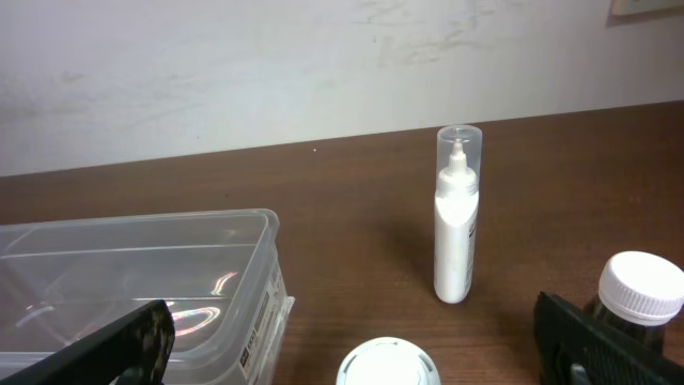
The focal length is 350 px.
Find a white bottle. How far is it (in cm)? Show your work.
Location: (456, 196)
Edges: (435, 222), (474, 222)
Span in pixels = 474 - 435 = 39 px
Real span: about 2.8 cm
Distance from the camera = focal length * real span / span in pixels = 350 * 2.8 / 39 = 25.1 cm
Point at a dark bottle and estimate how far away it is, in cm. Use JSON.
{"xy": [637, 303], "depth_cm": 15.4}
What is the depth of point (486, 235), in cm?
35.5
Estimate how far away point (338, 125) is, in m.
0.62
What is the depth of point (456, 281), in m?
0.28
